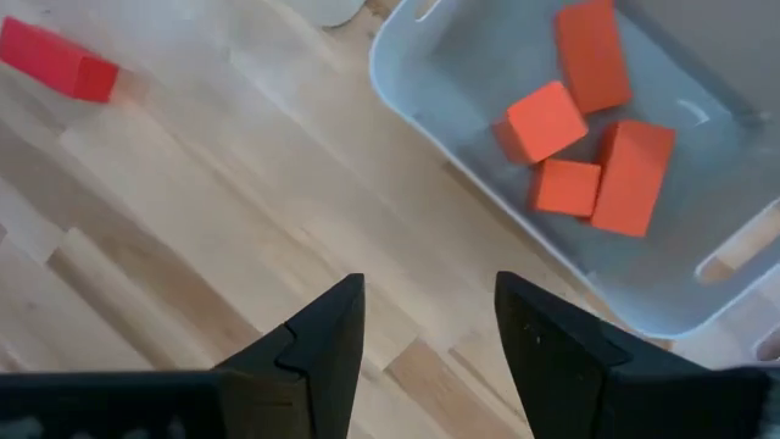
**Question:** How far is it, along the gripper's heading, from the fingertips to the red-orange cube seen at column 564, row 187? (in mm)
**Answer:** around 116 mm

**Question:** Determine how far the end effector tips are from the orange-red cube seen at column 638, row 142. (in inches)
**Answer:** around 6.6 in

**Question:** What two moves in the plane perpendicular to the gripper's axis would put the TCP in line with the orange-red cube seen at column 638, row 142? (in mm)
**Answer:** right by 119 mm, up by 22 mm

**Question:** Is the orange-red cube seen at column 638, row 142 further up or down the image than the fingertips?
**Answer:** up

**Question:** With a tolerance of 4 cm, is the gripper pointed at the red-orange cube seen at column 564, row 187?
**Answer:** no

